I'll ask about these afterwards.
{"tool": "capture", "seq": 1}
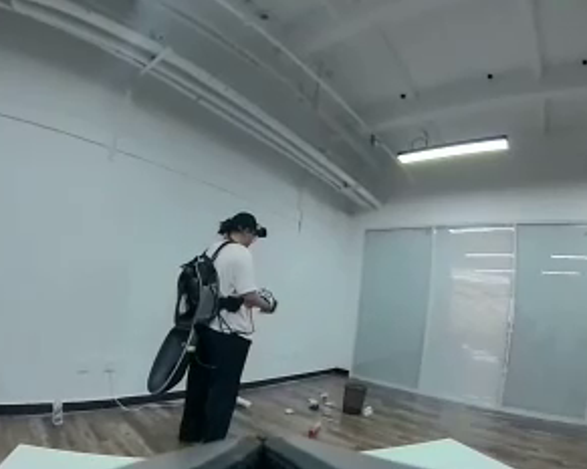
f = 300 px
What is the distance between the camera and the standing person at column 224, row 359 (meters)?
Around 1.59 metres.

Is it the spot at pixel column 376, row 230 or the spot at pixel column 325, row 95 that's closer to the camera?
I'd say the spot at pixel column 325, row 95.

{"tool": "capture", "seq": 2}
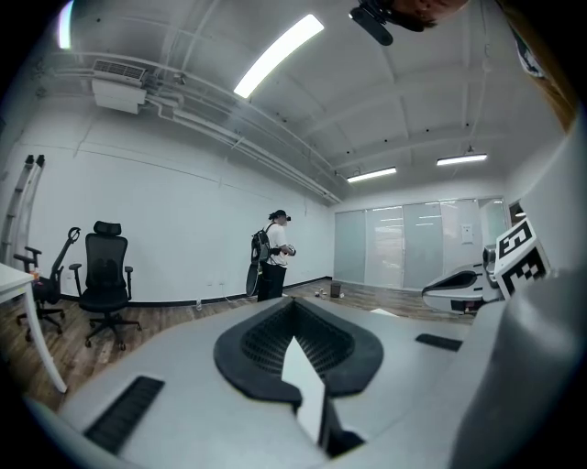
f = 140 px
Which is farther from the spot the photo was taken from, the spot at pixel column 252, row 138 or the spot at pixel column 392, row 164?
I think the spot at pixel column 392, row 164.

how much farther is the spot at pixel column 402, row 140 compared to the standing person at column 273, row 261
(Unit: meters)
It's 0.72 metres deeper.

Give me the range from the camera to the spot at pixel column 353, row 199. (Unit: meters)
Looks like 4.37 metres.

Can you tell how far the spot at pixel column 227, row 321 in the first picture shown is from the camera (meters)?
It's roughly 1.62 metres from the lens.

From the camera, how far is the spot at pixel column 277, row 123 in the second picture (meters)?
Depth: 1.82 metres.

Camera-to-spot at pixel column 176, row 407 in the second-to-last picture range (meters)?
The depth is 2.26 metres.

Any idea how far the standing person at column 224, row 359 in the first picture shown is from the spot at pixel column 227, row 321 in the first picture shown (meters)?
Best guess: 0.23 metres.

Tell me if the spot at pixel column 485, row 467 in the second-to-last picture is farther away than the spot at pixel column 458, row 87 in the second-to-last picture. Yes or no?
No

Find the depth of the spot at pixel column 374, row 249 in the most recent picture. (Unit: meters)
About 3.76 metres.

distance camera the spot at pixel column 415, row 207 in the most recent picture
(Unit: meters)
Maybe 3.05 metres.

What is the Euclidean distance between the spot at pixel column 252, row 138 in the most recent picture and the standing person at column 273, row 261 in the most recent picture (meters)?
2.46 metres or so.

